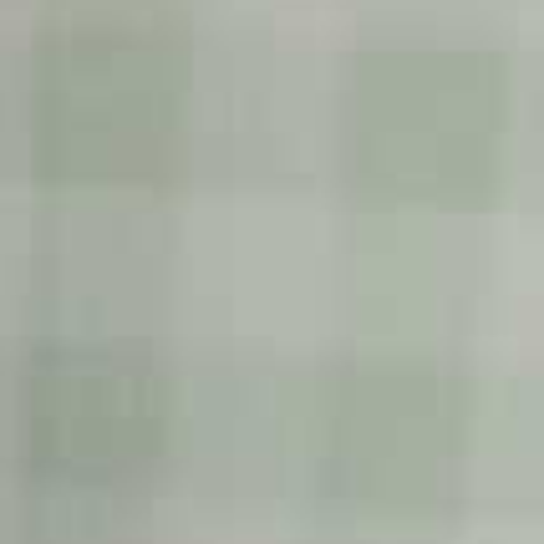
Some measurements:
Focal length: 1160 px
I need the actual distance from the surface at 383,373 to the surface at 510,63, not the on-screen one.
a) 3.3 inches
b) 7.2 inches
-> a
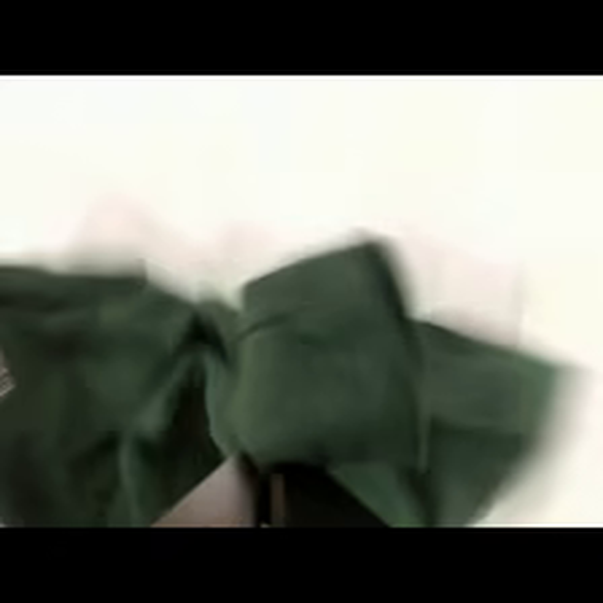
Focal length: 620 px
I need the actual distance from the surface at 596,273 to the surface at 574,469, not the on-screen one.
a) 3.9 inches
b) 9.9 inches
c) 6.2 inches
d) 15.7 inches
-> a
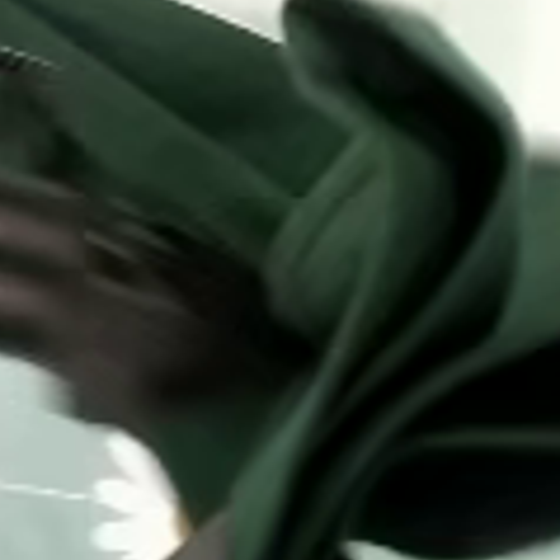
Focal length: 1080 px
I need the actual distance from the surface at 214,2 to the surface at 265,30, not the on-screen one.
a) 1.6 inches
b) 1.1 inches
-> b
